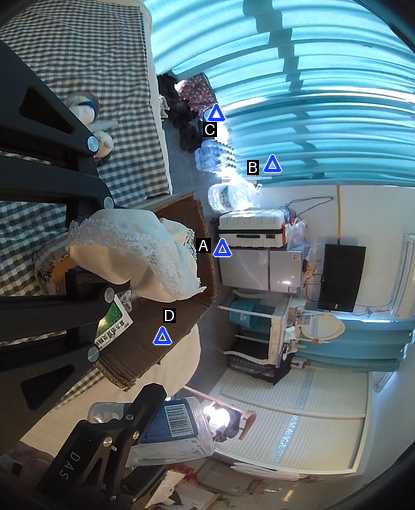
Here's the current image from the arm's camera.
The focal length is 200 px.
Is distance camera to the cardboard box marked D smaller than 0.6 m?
yes

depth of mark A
about 1.87 m

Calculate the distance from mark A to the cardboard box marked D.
about 1.57 m

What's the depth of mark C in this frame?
about 1.70 m

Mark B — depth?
about 1.74 m

